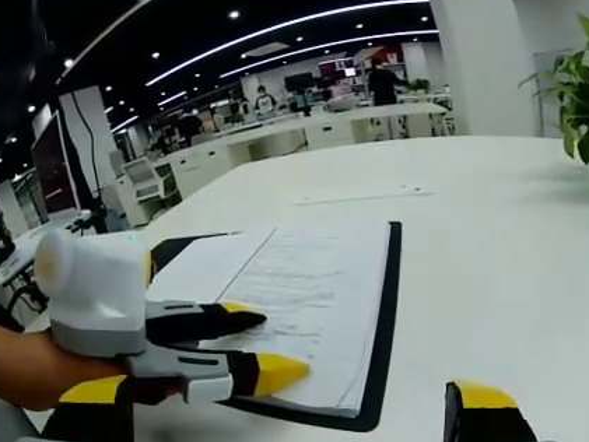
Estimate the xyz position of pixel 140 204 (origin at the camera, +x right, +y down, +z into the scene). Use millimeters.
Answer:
(-1871, -242, 3275)

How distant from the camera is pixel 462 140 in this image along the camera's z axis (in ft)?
2.873

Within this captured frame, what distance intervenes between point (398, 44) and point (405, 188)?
7.170m

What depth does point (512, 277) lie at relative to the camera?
25.1cm

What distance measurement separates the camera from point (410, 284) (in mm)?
289

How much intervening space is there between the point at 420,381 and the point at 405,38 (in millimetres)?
7646

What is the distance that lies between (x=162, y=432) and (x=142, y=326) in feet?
0.380

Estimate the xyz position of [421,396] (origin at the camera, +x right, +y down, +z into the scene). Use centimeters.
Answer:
(9.3, 12.2, 17.0)

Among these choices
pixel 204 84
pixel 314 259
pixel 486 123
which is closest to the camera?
pixel 314 259

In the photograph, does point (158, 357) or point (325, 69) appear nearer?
point (158, 357)

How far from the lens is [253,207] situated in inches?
25.90

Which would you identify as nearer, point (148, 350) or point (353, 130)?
point (148, 350)

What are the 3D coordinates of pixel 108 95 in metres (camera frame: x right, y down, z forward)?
(-3.637, -2.647, 4.689)

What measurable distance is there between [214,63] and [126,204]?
387.1 cm

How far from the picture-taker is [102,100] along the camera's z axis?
4.581m

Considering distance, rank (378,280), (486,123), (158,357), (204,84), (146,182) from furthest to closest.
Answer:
(204,84) > (146,182) > (486,123) > (378,280) > (158,357)

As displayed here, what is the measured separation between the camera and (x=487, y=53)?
1.884m

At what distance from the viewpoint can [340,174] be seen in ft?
2.459

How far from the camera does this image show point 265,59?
5.955 metres

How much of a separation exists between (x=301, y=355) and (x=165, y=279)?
0.967 feet

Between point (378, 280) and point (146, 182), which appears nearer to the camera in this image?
point (378, 280)

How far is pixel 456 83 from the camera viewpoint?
2.270m

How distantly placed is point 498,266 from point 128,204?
385.1 centimetres
